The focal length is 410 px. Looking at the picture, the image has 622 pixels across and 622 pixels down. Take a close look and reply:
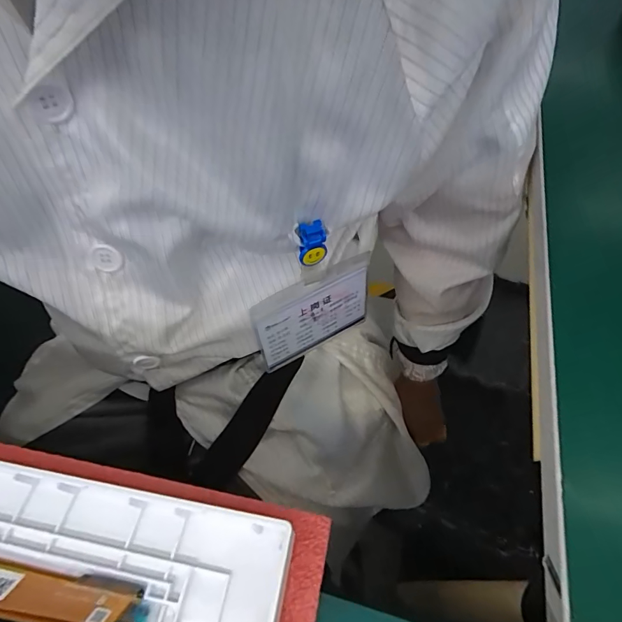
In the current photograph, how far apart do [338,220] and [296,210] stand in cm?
2.8

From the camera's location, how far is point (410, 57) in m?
0.18

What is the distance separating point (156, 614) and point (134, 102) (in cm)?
21.4

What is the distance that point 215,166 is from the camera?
0.705ft

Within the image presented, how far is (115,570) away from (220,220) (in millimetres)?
168

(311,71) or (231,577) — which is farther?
(311,71)

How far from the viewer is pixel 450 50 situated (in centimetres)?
18.2

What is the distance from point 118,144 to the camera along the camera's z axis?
0.658ft

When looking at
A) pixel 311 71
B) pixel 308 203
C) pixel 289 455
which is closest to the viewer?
pixel 311 71

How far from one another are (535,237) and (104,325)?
30.0 cm

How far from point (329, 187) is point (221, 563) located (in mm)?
190

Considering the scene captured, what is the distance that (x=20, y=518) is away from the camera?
0.17 meters

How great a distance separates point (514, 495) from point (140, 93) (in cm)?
65.4

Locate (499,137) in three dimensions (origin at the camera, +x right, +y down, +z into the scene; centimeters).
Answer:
(11.6, -10.7, 25.2)

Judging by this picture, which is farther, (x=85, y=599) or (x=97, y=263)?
(x=97, y=263)

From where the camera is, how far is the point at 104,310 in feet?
0.91

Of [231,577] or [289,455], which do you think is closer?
[231,577]

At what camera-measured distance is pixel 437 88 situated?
18.8cm

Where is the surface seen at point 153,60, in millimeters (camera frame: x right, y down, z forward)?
(-72, -115, 188)

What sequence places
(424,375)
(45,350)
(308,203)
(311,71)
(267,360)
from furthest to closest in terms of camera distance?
(424,375) → (45,350) → (267,360) → (308,203) → (311,71)

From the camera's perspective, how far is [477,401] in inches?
25.63

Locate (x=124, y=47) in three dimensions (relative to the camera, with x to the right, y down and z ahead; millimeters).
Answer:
(-83, -118, 183)

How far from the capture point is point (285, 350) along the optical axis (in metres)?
0.32
